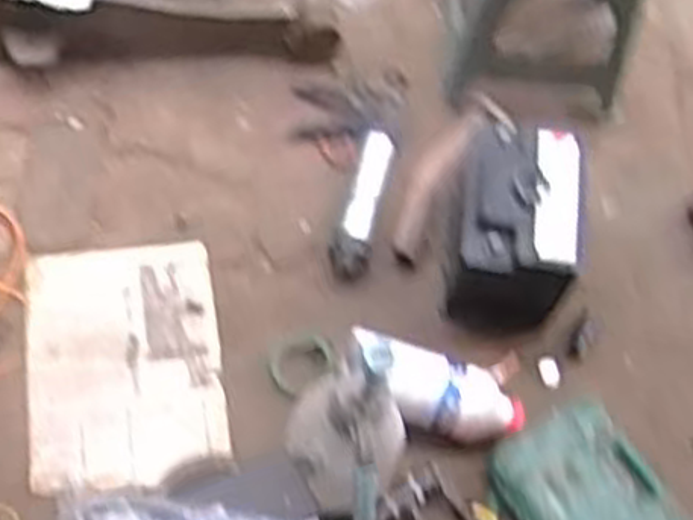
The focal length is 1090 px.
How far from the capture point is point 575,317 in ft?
5.213

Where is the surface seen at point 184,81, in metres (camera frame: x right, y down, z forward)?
(-0.261, -0.282, 1.765)

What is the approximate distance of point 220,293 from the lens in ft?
5.285

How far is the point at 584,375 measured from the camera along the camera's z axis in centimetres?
157.4

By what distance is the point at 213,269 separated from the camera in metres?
1.625

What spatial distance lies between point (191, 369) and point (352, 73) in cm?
55.9

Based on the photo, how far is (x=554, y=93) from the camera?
1.737 metres

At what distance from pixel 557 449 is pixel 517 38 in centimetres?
75.8

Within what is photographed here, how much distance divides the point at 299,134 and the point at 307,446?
25.41 inches

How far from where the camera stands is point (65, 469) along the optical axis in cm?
141.1

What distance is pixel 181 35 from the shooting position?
5.789 ft

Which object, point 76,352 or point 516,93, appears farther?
point 516,93

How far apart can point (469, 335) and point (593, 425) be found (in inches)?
8.98

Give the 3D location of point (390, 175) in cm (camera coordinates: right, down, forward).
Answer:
(6.4, -12.4, 165.6)

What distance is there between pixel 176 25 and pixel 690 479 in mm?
1035

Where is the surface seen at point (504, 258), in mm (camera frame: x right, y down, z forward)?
(206, 1, 1459)

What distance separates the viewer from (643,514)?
1.388 metres

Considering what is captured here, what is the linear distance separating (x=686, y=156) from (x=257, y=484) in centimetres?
91.4

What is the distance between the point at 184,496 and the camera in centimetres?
124.4

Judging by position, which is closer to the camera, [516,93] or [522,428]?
[522,428]
